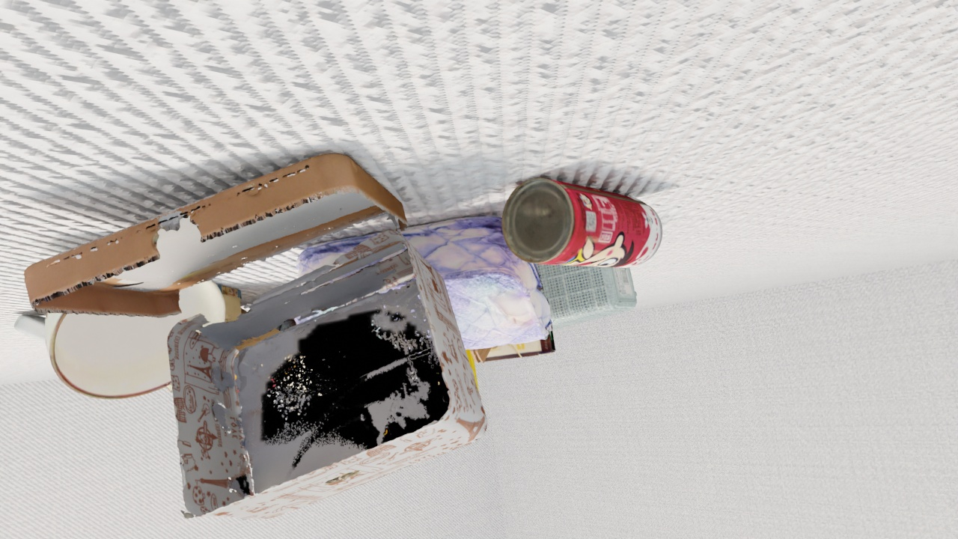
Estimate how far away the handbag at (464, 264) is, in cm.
56.2
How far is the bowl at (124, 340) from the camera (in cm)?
48.1
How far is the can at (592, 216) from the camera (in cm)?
47.0
